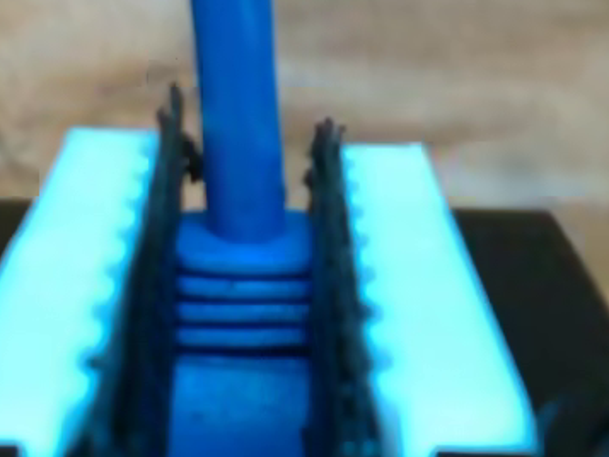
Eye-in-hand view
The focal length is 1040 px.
> Estimate the true distance between the spot at (5, 57) and the spot at (487, 142). Report lengths in cm.
19.6 cm
> Work out how far the spot at (565, 207) is from the camera's viewpoint. Report lengths in cm.
44.8 cm
> need distance the spot at (565, 207) to the spot at (521, 125)
Report lengths in cm.
4.6 cm
> How far is the spot at (430, 101) from me, looking through this camera? Report lengths in cm.
41.9 cm
> If I'm looking through this camera, how far away is the spot at (487, 142)? Report lengths in cm.
43.1 cm
> Need depth of the spot at (584, 12) from the camera. Report lengths in cm.
39.5 cm
